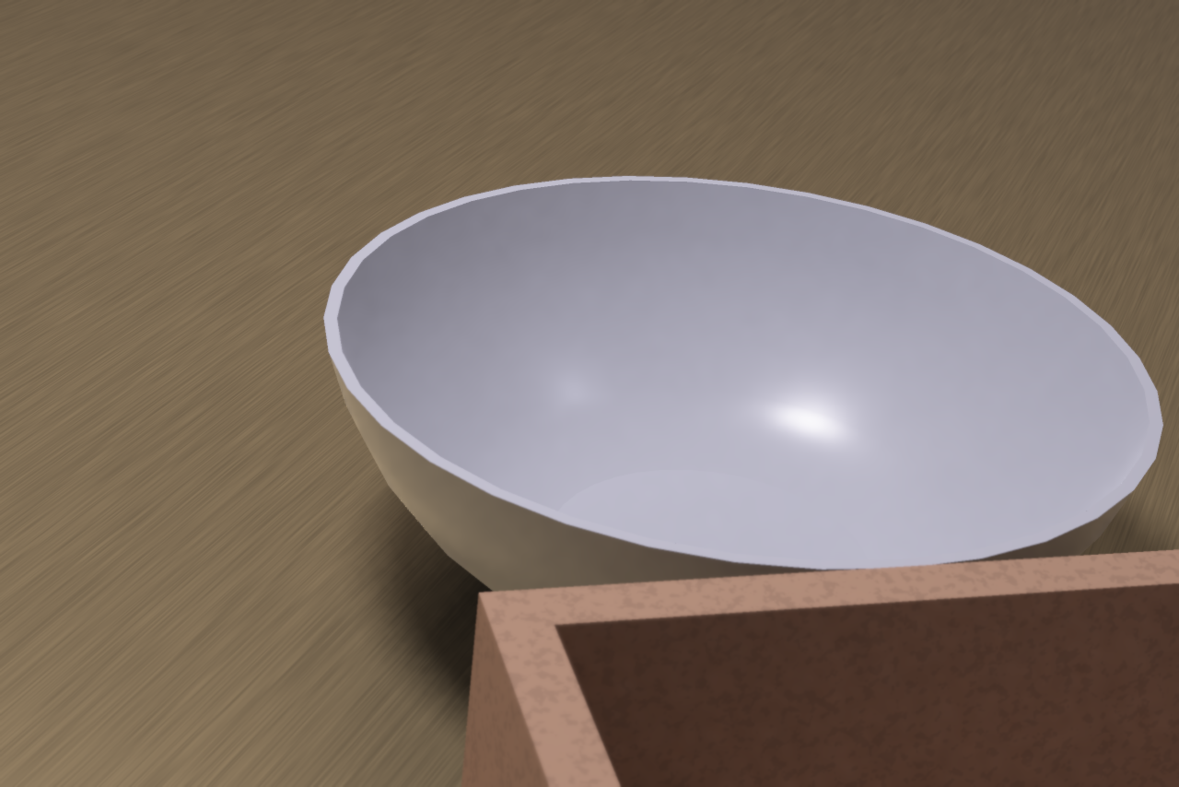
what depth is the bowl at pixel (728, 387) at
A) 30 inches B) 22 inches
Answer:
B
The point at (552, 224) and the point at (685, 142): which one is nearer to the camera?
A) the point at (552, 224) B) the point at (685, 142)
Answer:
A
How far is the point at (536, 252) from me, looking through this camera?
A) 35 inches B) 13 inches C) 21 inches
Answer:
C
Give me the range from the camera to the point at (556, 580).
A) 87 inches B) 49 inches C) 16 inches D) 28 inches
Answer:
C
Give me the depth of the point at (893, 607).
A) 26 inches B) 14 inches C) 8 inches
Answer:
B
